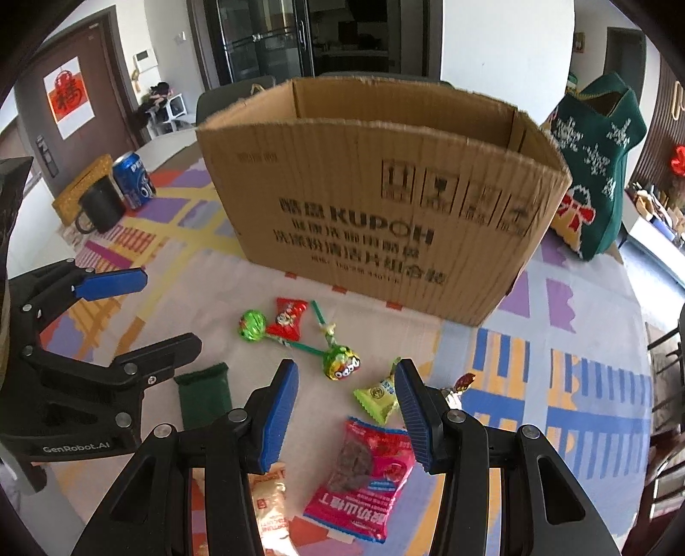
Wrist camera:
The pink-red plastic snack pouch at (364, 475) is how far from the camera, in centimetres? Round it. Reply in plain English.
Estimated at 14 cm.
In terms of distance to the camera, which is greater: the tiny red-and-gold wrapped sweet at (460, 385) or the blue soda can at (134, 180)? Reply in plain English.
I think the blue soda can.
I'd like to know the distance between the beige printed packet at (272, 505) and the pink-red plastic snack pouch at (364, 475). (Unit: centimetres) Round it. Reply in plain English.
Just about 6 cm.
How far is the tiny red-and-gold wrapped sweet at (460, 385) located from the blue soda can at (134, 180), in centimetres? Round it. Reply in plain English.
Estimated: 56 cm.
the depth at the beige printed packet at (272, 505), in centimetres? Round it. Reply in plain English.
It's 12 cm away.
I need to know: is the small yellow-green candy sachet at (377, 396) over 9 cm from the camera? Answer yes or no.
yes
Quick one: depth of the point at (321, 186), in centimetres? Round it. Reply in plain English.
It's roughly 14 cm from the lens.
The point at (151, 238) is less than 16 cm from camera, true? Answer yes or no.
no
